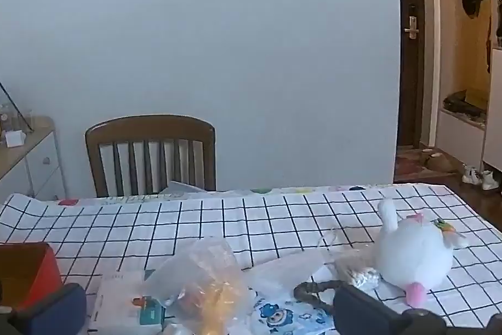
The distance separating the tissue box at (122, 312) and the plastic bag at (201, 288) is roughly 9.8 cm.
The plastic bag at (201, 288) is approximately 10.5 cm in width.
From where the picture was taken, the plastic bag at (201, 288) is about 45.9 cm away.
